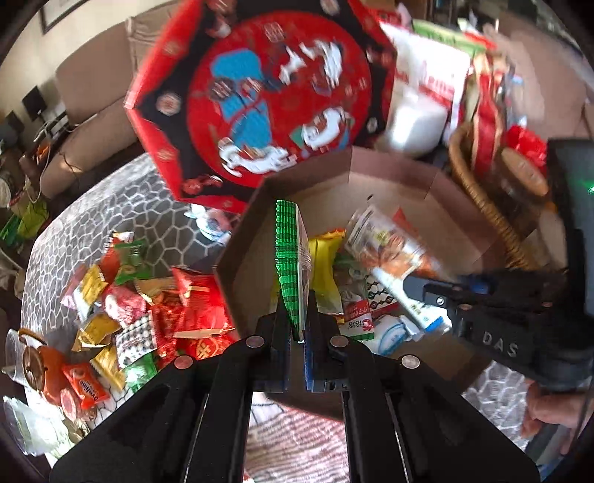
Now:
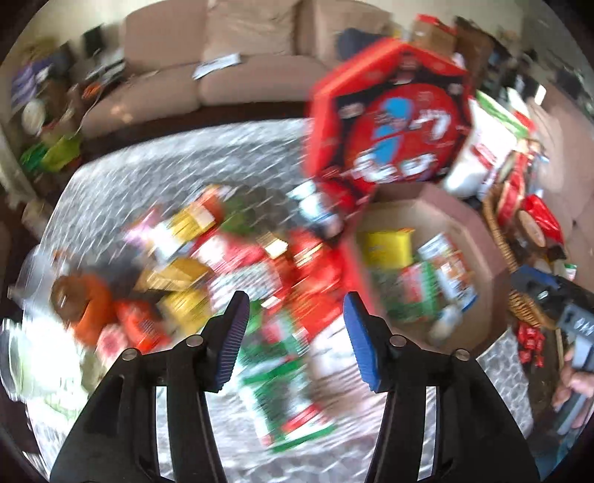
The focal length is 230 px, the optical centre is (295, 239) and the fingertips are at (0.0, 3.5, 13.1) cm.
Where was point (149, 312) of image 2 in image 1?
[86, 372]
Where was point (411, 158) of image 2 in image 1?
[304, 125]
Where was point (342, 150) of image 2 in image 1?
[195, 151]
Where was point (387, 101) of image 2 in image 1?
[214, 67]
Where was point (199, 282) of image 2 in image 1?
[112, 339]
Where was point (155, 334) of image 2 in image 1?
[93, 393]
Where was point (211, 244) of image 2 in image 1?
[110, 299]
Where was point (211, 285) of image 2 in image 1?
[116, 342]
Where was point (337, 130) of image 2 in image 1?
[167, 134]
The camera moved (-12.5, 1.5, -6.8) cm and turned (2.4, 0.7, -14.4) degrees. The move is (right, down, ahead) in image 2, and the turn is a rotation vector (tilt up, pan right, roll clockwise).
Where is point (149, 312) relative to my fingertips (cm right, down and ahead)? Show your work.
Match in image 1: (86, 372)
Lens distortion: too large to triangulate
Depth by eye ≈ 21.7 cm
Right of the camera ≈ -17.0 cm
Down from the camera ≈ 8.5 cm
Offset = (right, down, depth) − fingertips = (-17.0, 8.5, 21.7) − (0.0, 3.5, 13.1) = (-17.0, 5.0, 8.6) cm
Between the fingers? no
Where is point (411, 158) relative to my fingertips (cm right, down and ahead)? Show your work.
Match in image 1: (304, 125)
Lens distortion: too large to triangulate
Depth by eye ≈ 27.2 cm
Right of the camera ≈ 15.9 cm
Down from the camera ≈ -11.1 cm
Offset = (right, down, depth) − fingertips = (15.9, -11.1, 27.2) − (0.0, 3.5, 13.1) = (15.9, -14.6, 14.1) cm
Between the fingers? no
